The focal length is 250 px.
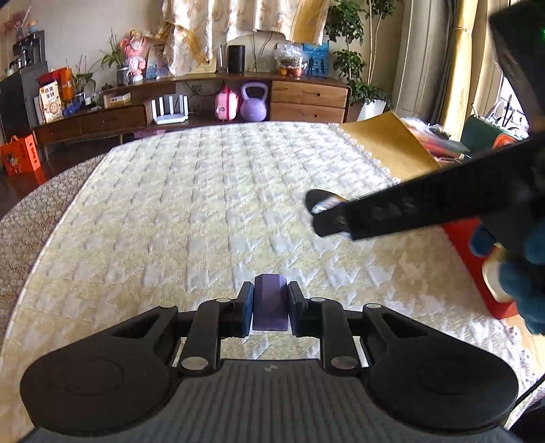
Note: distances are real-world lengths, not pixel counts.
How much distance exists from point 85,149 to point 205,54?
1169 mm

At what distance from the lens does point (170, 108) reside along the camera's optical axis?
158.1 cm

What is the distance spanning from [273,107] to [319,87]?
32.2cm

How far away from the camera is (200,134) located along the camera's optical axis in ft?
1.625

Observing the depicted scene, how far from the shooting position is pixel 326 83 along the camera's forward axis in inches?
55.89

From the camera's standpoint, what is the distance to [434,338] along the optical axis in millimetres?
62

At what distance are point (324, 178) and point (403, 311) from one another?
238 millimetres

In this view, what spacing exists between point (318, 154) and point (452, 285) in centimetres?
31.5

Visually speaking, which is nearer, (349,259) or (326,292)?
(326,292)

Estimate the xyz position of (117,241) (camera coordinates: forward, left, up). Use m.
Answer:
(0.249, 0.171, -0.017)

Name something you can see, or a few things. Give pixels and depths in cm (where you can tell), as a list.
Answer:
- small purple block [270, 312]: 12.9 cm
- wooden sideboard [307, 99]: 146.3 cm
- red-orange box [477, 259]
- cream quilted cloth [204, 211]: 29.9 cm
- mustard cloth [392, 147]: 52.3 cm

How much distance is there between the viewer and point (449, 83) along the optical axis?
3.643 ft

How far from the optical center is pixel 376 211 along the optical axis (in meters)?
0.093

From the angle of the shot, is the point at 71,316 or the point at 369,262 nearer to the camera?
the point at 71,316

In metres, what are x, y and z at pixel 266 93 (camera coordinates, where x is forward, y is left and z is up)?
(1.466, 0.022, 0.844)

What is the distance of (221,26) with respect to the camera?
49.91 inches

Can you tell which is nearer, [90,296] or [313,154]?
[90,296]

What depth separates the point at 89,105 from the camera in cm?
141.8
